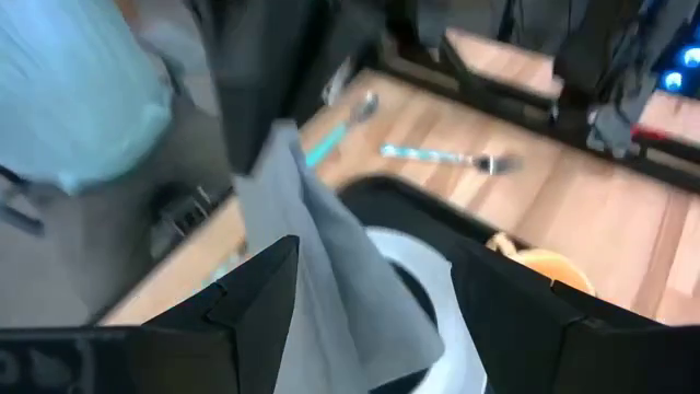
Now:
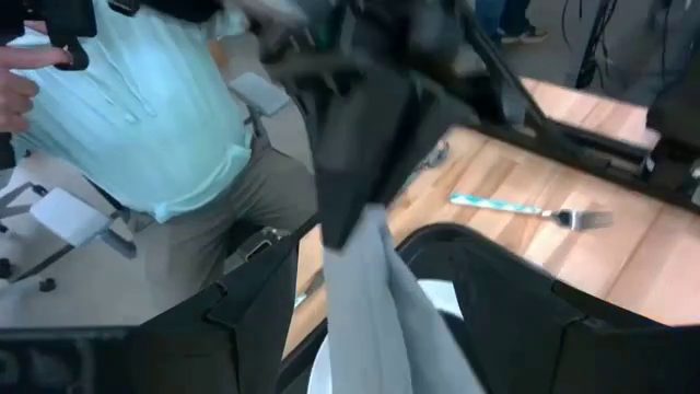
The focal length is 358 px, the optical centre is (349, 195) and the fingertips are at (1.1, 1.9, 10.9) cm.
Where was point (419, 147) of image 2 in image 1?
[330, 61]
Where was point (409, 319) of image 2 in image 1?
[332, 234]
